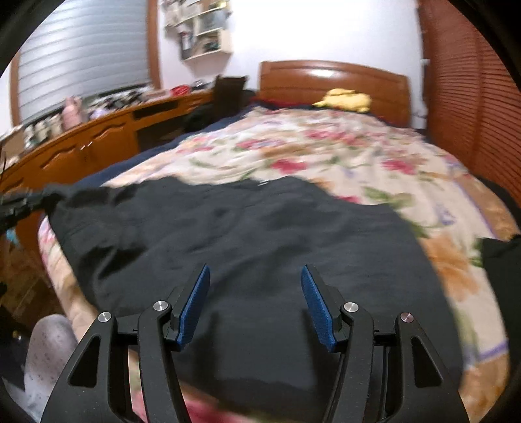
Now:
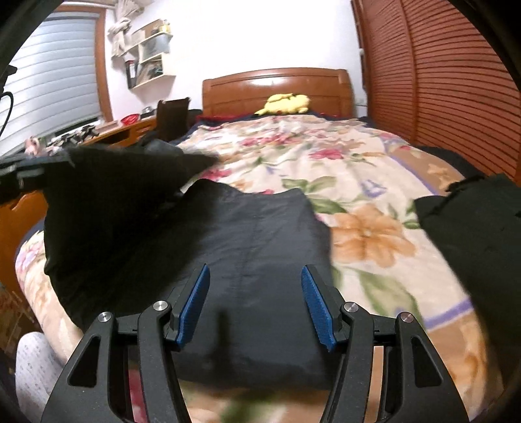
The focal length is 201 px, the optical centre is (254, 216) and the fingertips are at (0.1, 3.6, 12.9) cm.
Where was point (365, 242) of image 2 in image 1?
[446, 274]
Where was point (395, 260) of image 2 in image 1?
[465, 296]
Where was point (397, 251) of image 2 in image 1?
[466, 287]
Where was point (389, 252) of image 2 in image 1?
[461, 287]
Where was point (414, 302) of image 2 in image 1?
[474, 337]
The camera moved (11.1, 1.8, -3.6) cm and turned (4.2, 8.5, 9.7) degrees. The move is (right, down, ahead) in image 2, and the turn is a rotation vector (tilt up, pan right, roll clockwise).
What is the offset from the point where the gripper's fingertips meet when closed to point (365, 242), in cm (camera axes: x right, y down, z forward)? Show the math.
In image 1: (446, 274)
Lens distortion: too large to triangulate
Estimated depth ≈ 26.6 cm
Right of the camera ≈ 16.5 cm
Down from the camera ≈ 3.9 cm
Offset = (right, down, depth) - fingertips = (16.5, 3.9, 26.6) - (0.1, 3.6, 12.9) = (16.4, 0.3, 13.7) cm
Between the fingers? no
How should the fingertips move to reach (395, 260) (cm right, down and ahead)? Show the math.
In image 1: (465, 296)
Lens distortion: too large to triangulate
Estimated depth ≈ 22.4 cm
Right of the camera ≈ 19.5 cm
Down from the camera ≈ 6.2 cm
Offset = (right, down, depth) - fingertips = (19.5, 6.2, 22.4) - (0.1, 3.6, 12.9) = (19.4, 2.6, 9.5) cm
Between the fingers? no
